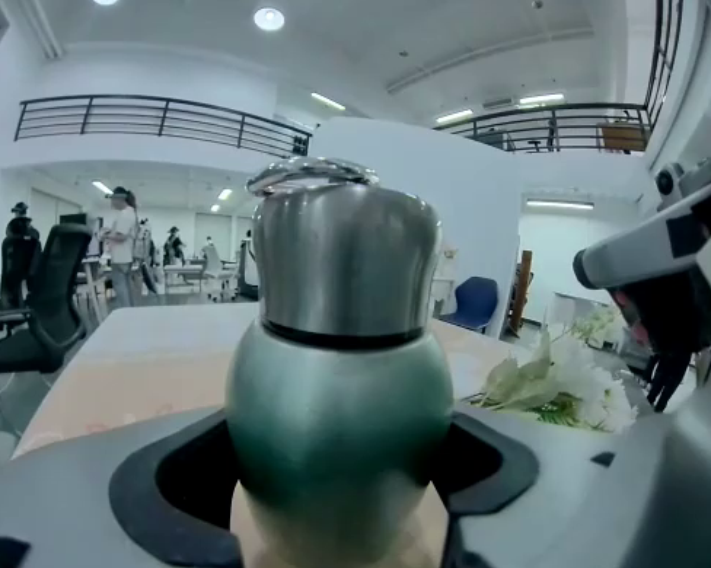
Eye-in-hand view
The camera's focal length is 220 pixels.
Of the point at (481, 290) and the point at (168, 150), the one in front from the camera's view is the point at (481, 290).
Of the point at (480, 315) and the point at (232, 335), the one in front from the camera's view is the point at (232, 335).
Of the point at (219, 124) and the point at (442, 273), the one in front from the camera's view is the point at (442, 273).
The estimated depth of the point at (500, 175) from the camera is 6.5ft.
